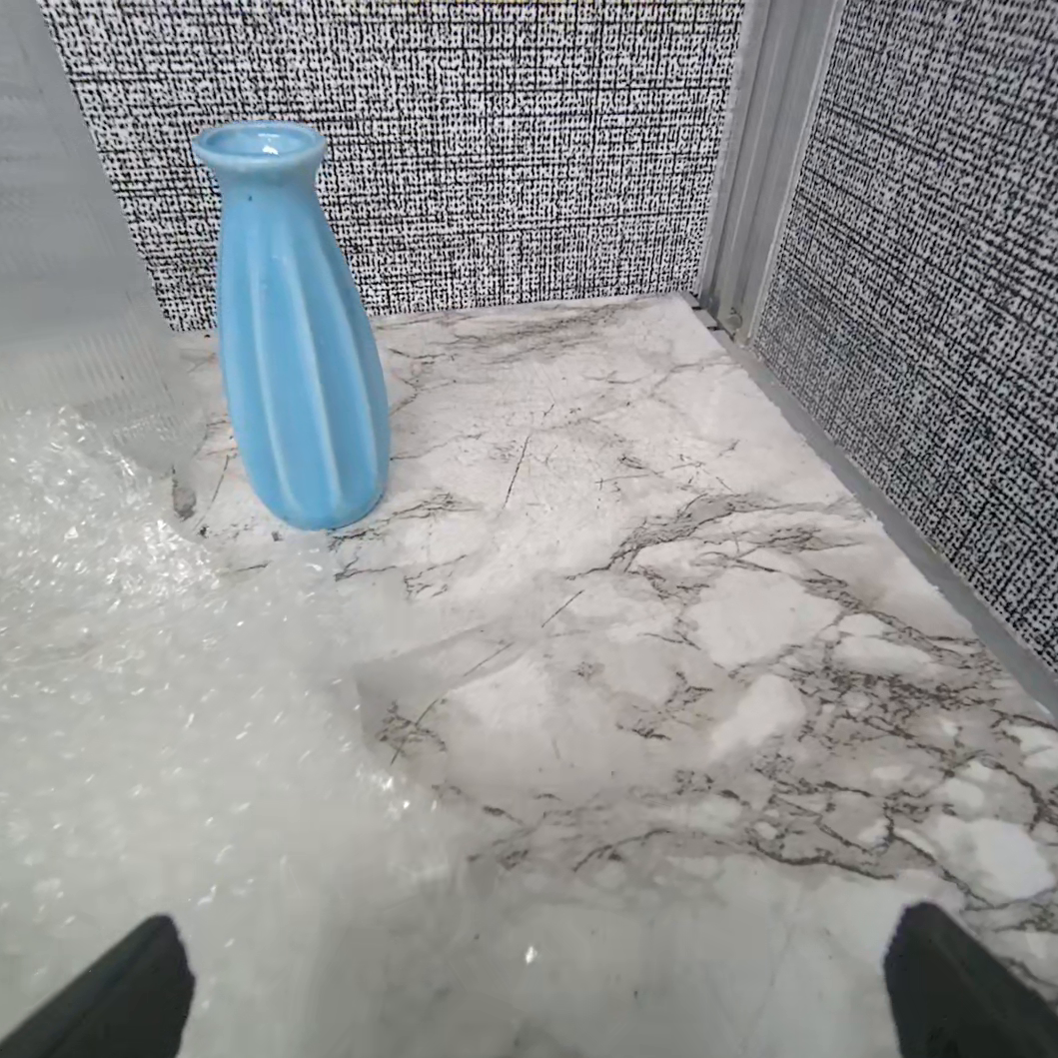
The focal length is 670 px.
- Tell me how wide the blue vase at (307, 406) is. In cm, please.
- Around 4.9 centimeters, I'd say.
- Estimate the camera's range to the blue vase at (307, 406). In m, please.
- Approximately 0.233 meters.
